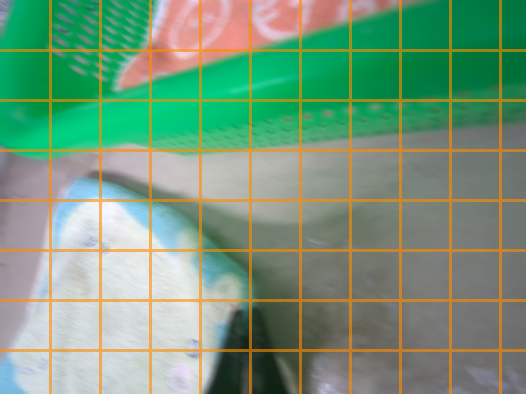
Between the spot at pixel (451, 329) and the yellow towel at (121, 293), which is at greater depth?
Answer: yellow towel at (121, 293)
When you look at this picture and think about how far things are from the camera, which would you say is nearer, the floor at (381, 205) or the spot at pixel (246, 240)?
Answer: floor at (381, 205)
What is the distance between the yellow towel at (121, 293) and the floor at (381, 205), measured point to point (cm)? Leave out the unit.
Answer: 18.0
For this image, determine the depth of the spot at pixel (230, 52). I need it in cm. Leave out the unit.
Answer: 13.5
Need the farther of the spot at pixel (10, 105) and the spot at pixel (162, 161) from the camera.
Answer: spot at pixel (162, 161)
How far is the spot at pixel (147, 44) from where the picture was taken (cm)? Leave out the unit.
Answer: 15.9
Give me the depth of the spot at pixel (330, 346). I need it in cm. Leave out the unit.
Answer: 11.8
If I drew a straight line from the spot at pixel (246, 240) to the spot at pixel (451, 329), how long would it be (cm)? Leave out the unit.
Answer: 10.4
